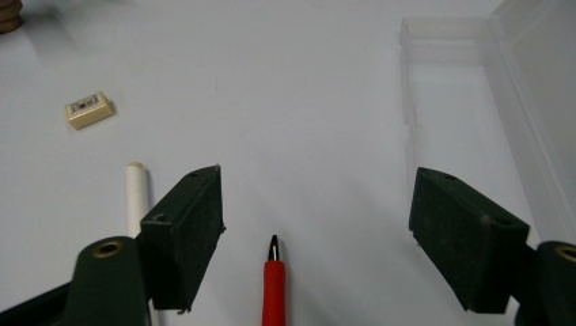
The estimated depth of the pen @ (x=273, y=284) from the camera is 15.0cm.
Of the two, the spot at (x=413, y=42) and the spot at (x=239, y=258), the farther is the spot at (x=413, y=42).
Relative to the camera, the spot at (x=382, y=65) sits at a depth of 26.2cm.
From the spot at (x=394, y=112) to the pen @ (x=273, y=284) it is 15.5cm.
